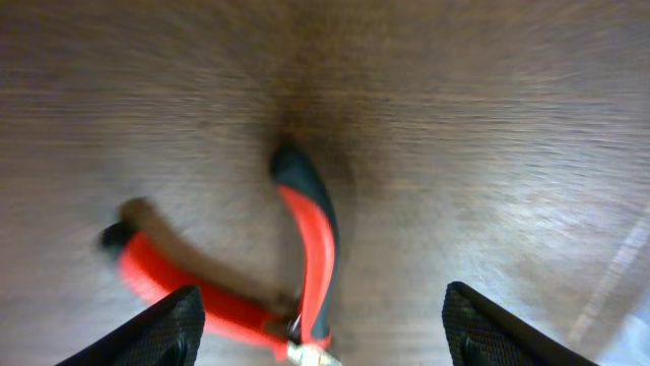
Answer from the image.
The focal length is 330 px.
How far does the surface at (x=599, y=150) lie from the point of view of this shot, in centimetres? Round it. 10 centimetres, roughly.
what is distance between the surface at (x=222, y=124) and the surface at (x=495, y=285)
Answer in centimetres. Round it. Estimated: 12 centimetres.
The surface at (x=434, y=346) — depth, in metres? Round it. It's roughly 0.14 metres from the lens.
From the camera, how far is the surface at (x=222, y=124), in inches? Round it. Roughly 4 inches.
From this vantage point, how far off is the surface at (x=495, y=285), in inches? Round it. About 5 inches from the camera.
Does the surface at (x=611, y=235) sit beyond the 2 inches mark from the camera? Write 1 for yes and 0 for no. 1
